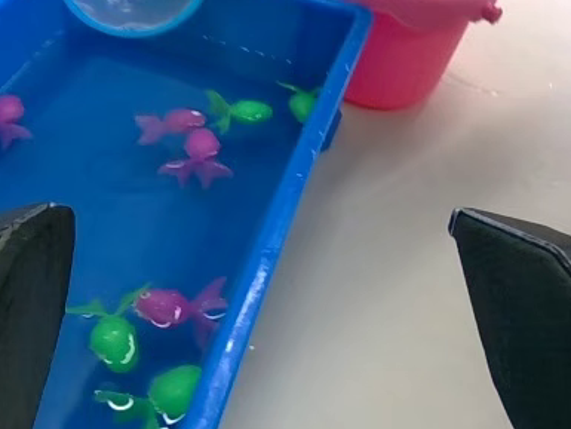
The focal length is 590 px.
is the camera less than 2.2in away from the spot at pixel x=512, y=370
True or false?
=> false
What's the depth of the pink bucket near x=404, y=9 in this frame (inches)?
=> 13.3in
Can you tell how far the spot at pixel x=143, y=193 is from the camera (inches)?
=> 12.4in
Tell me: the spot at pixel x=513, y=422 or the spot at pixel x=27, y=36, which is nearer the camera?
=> the spot at pixel x=513, y=422
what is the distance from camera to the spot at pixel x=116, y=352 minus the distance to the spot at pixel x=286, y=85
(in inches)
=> -5.3in
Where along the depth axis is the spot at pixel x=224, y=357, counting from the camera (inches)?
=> 7.5in
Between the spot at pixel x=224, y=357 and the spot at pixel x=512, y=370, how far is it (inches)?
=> 4.7in
